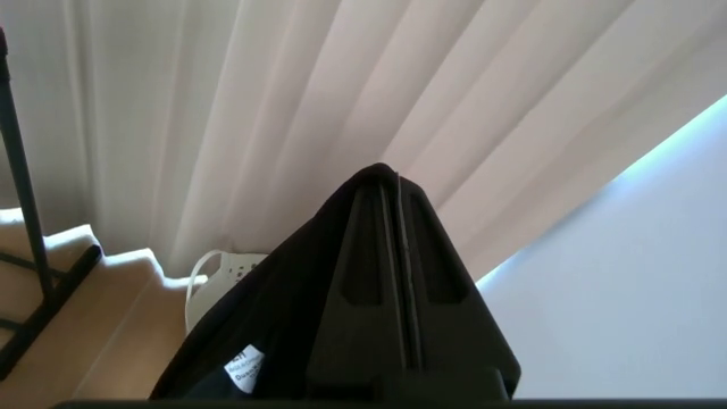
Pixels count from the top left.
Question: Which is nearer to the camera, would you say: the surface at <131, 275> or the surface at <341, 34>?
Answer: the surface at <341, 34>

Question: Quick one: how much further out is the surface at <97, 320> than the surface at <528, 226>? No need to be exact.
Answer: 0.20 m

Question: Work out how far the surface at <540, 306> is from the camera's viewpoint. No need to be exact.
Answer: 0.77 m

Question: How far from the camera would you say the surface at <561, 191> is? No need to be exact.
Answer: 0.76 m

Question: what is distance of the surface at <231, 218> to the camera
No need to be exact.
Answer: 1.00 m

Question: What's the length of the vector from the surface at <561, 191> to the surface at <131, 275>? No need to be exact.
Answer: 1.22 m

